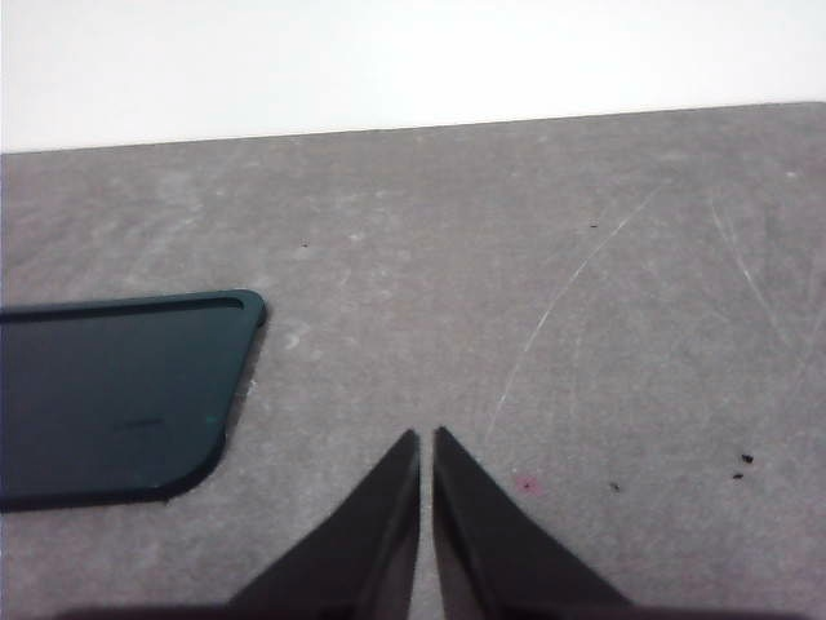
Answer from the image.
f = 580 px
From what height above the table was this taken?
It's 8.2 inches up.
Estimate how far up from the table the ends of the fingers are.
I'd estimate 4.5 inches.
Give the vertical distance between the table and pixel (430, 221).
It's 0.0 inches up.
